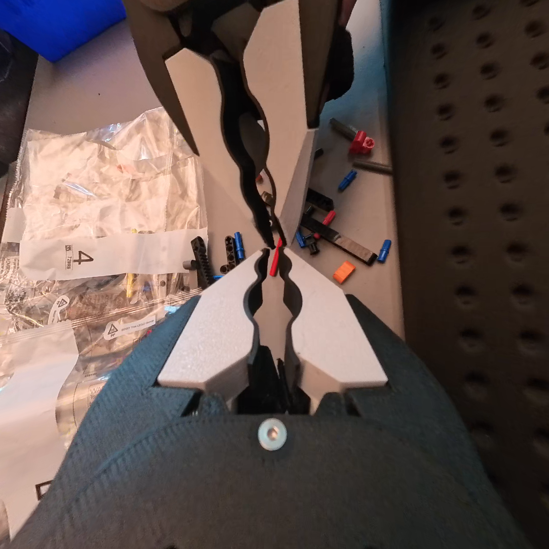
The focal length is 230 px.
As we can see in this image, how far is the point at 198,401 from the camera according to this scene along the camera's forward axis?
60 millimetres

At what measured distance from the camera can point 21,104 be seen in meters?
0.355

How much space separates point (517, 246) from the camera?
11.8 cm

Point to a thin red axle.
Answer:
(275,259)

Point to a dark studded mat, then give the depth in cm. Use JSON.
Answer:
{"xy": [475, 237], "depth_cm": 12.3}

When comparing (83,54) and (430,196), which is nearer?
(430,196)

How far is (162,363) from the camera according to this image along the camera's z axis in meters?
0.068

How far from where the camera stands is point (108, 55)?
30.7 cm

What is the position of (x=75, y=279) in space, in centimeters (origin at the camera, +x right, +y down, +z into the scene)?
(-18.5, 0.5, 21.3)

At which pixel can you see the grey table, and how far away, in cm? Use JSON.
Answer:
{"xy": [89, 98], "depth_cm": 30.6}

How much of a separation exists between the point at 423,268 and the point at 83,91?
463mm

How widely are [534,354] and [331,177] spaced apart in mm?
154

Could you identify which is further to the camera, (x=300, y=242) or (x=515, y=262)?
(x=300, y=242)

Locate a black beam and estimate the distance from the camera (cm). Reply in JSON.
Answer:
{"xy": [341, 240], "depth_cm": 16.2}

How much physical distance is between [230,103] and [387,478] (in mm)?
143

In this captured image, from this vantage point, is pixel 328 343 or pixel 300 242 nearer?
pixel 328 343

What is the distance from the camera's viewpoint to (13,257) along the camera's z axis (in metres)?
0.261

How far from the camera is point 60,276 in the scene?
0.217 m

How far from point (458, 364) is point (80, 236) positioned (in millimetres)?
314

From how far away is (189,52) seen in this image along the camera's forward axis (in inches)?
3.94

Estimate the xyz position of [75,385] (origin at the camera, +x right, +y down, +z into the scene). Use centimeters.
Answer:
(-13.0, 7.3, 15.1)
